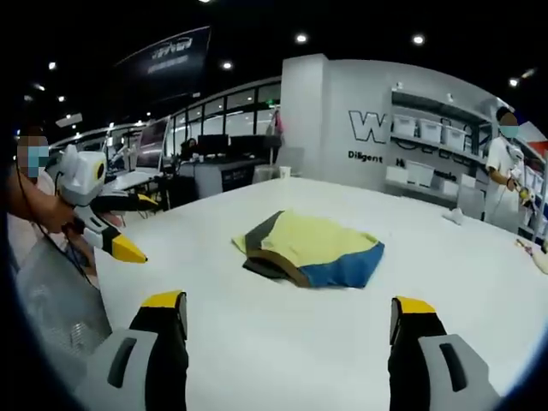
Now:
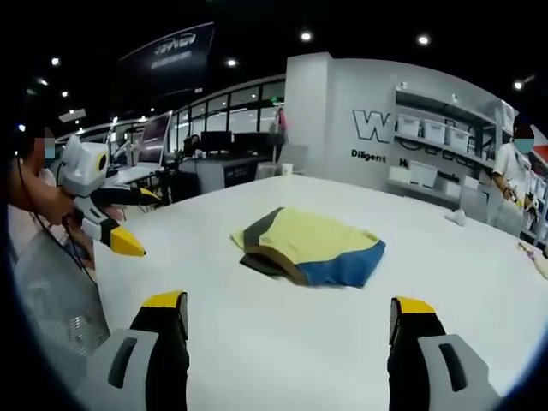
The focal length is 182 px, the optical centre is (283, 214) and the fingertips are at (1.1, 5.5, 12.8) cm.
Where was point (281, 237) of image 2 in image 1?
[282, 241]
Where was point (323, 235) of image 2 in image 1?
[323, 238]
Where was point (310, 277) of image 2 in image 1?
[312, 279]
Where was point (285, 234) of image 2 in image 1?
[286, 237]
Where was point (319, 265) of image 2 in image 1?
[321, 267]
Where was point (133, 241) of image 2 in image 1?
[134, 248]
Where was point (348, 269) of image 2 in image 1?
[348, 270]
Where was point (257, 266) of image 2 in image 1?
[259, 270]
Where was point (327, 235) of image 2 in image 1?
[327, 237]
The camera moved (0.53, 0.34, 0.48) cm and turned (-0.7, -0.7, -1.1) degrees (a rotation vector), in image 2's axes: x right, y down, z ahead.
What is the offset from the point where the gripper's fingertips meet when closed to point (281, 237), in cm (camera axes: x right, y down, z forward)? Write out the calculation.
Match in image 1: (282, 241)
Lens distortion: small
With the camera's turn undone = (282, 241) rotated by (0.7, 0.7, 1.1) degrees = (284, 239)
Disparity in x = 284 - 281 = 3 px, too small to triangulate
Depth ≈ 34.4 cm
Right of the camera ≈ -0.5 cm
Down from the camera ≈ 4.5 cm
Offset = (right, down, depth) - fingertips = (-0.5, 4.5, 34.4) - (1.1, 5.5, 12.8) = (-1.6, -1.0, 21.6) cm
Would closing now pinch that exact spot? no
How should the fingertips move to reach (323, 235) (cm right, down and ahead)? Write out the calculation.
Match in image 1: (323, 238)
Lens distortion: small
With the camera's turn undone = (323, 238) rotated by (0.7, 0.7, 1.1) degrees = (325, 237)
Disparity in x = 325 - 323 = 2 px, too small to triangulate
Depth ≈ 37.4 cm
Right of the camera ≈ 8.3 cm
Down from the camera ≈ 4.6 cm
Offset = (right, down, depth) - fingertips = (8.3, 4.6, 37.4) - (1.1, 5.5, 12.8) = (7.2, -0.9, 24.6) cm
Would closing now pinch that exact spot? no
